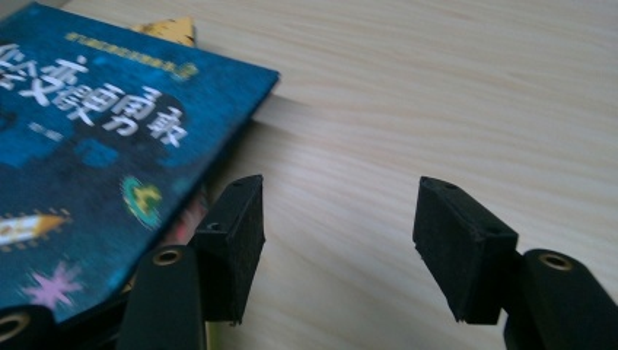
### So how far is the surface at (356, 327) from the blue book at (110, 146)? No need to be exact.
roughly 15 centimetres

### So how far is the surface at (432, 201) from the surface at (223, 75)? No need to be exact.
roughly 15 centimetres

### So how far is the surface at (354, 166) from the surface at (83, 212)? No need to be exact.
roughly 13 centimetres

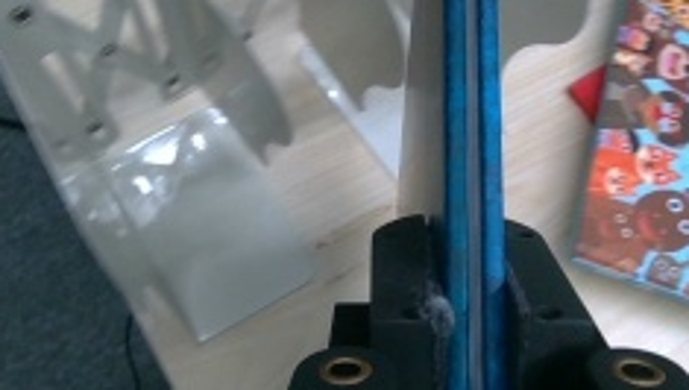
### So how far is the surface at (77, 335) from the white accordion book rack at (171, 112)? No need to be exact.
roughly 69 centimetres

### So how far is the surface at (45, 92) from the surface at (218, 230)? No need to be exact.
roughly 13 centimetres

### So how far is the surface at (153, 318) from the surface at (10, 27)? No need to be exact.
roughly 18 centimetres

